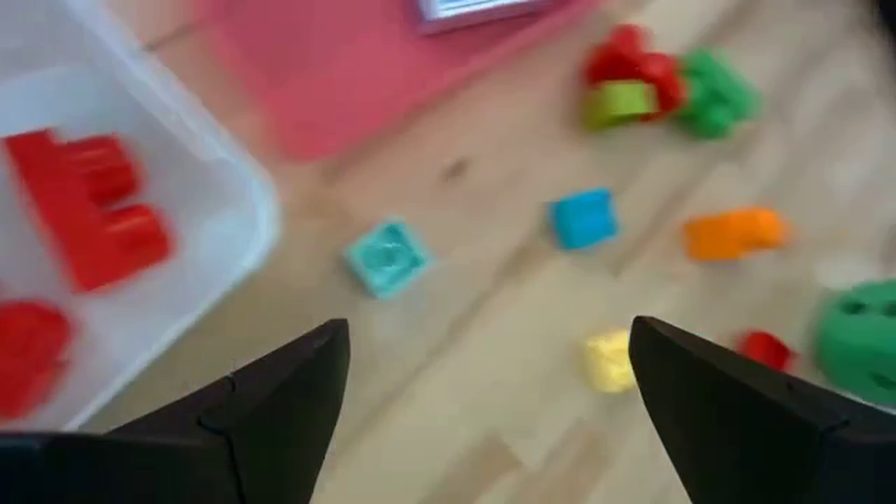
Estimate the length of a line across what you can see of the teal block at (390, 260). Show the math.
Physical size ≈ 3.3 cm
Endpoints: (367, 234), (410, 284)
Size in the image = sqrt((410 - 367)^2 + (284 - 234)^2) = 66 px
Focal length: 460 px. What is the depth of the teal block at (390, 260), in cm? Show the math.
Distance from the camera = focal length * physical size / size in the image = 460 * 3.3 / 66 = 23.0 cm
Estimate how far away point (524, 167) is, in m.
0.29
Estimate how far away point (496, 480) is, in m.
0.27
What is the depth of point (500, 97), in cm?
28.8
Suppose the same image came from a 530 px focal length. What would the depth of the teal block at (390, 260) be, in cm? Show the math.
Distance from the camera = focal length * physical size / size in the image = 530 * 3.3 / 66 = 26.5 cm
